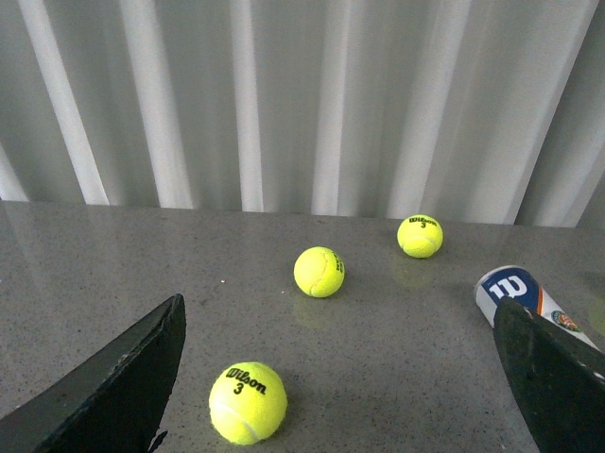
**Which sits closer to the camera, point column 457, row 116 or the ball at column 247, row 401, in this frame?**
the ball at column 247, row 401

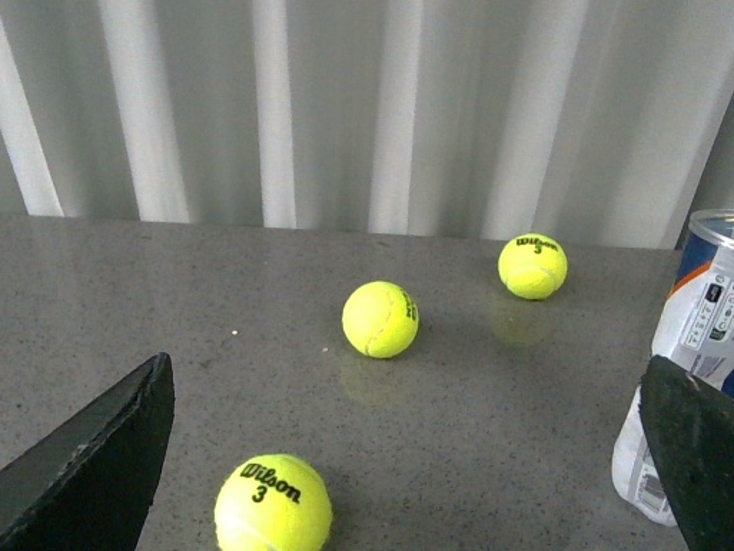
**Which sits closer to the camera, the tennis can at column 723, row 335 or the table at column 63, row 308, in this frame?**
the tennis can

